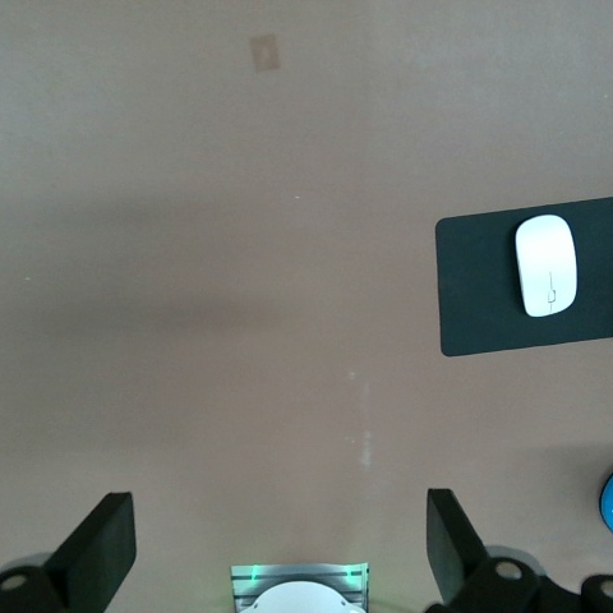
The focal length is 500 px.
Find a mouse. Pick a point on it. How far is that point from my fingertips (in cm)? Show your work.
Where the fingertips would meet: pixel (283, 499), depth ≈ 16.4 cm
Mouse: pixel (544, 243), depth ≈ 51.3 cm
Forward = object depth − fingertip depth = 51.3 − 16.4 = 34.9 cm
Right of the fingertips ≈ 25.0 cm
Down from the fingertips ≈ -13.4 cm
Distance = √(forward² + right² + down²) = √(34.9² + 25.0² + (-13.4)²) = 45.0 cm
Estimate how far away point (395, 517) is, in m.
0.664
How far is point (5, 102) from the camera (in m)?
0.475
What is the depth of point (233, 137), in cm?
48.7
